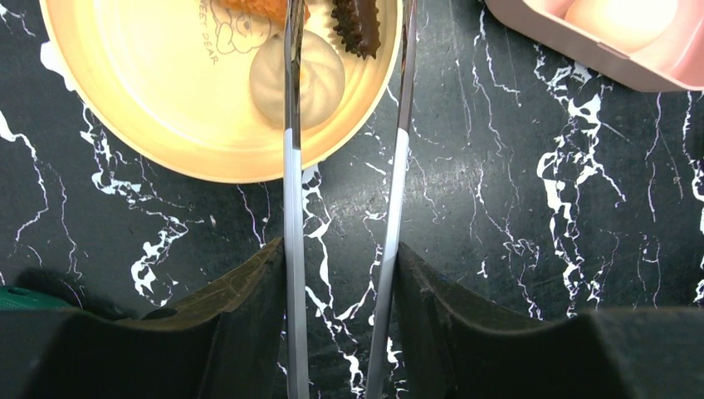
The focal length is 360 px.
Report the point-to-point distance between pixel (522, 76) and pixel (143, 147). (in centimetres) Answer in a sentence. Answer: It's about 26.4 centimeters.
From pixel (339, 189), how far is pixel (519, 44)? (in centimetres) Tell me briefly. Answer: ~16.7 centimeters
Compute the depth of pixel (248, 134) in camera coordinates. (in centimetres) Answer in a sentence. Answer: It's 24.2 centimeters away.
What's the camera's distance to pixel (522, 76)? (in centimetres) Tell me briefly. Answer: Around 26.2 centimeters.
